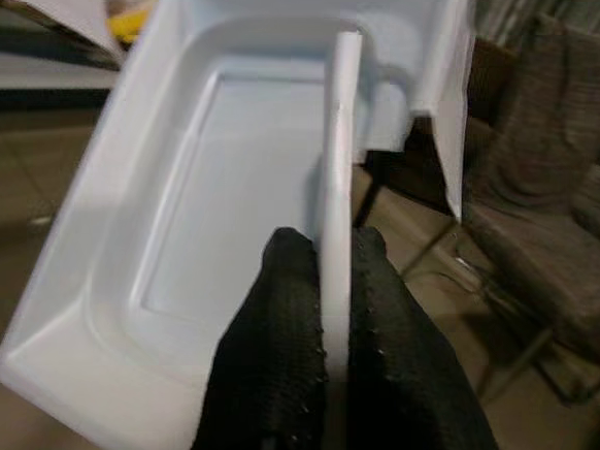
Pixel (x=521, y=71) or pixel (x=136, y=270), which one's closer?
=> pixel (x=136, y=270)
the depth at pixel (x=79, y=3) (inches)? Round it. Number only.
=> 17
What depth does the camera see pixel (x=167, y=52) at (inches)? Round it. Number only.
=> 7
Not the pixel distance, the real one: how far is pixel (x=151, y=139) from pixel (x=343, y=198) (inches)? Round it. Number only.
=> 5
camera to pixel (x=343, y=198) distance pls
Give it in inches. Round it. Number only.
=> 3
